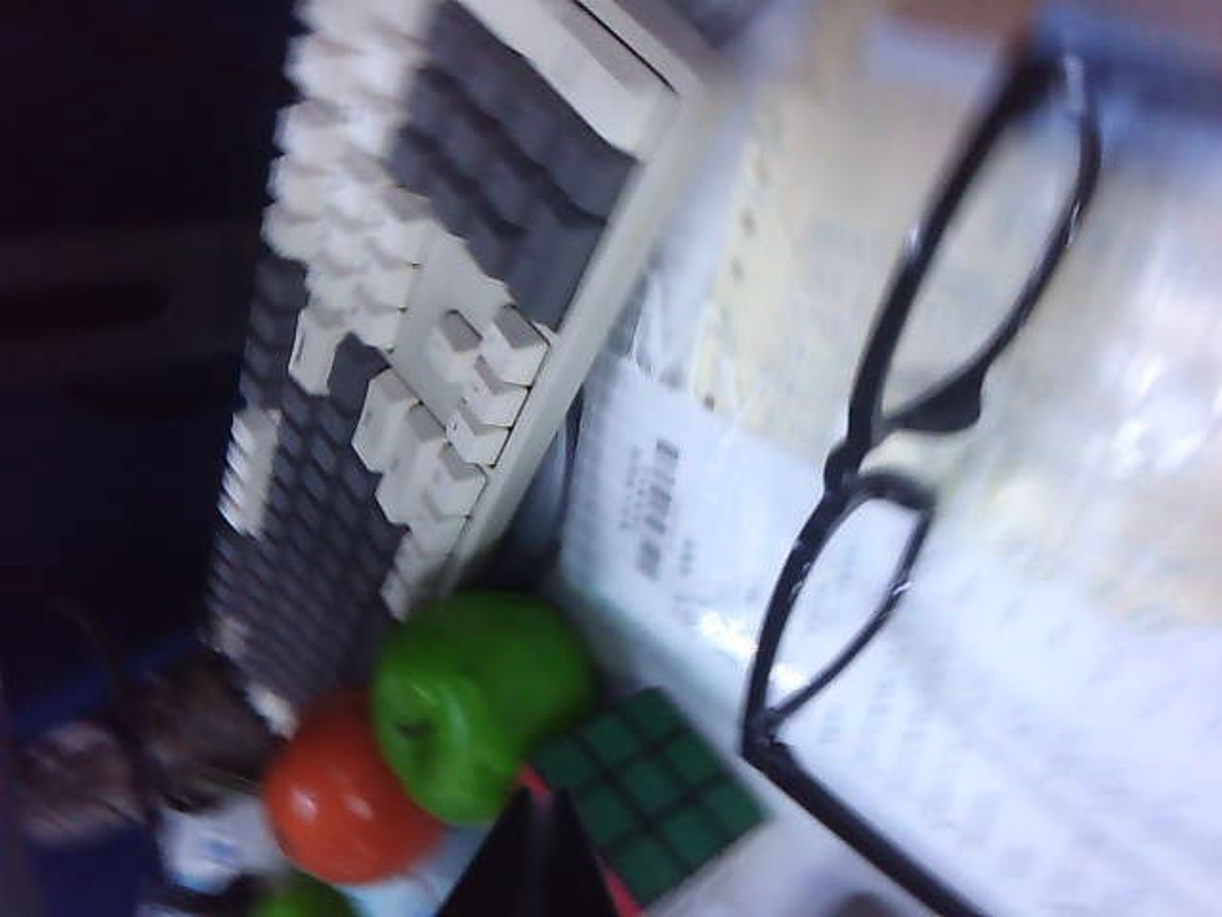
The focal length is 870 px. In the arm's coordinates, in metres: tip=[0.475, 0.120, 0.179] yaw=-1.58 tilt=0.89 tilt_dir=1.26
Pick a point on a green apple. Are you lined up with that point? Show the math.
Green apple: at (480, 698)
Going straight down, the gripper lands at: (1074, 520)
Gap right in the image ~ -0.149 m
Gap up in the image ~ -0.098 m
Image right, in the arm's axes = (cos(yaw), sin(yaw)) = (cos(-1.58), sin(-1.58)) = (-0.009, -1.000)
Image up, in the arm's axes = (-sin(yaw), cos(yaw)) = (1.000, -0.009)
Move = gap right * image right + gap up * image up = -0.149 * (-0.009, -1.000) + (-0.098) * (1.000, -0.009) = (-0.097, 0.150) m
Target = tip + move = (0.475, 0.120) + (-0.097, 0.150) = (0.378, 0.270) m
Length of the move = sqrt((-0.097)**2 + 0.150**2) = 0.179 m
Lined up (within 0.02 m)? 0.179 >= 0.02, so no
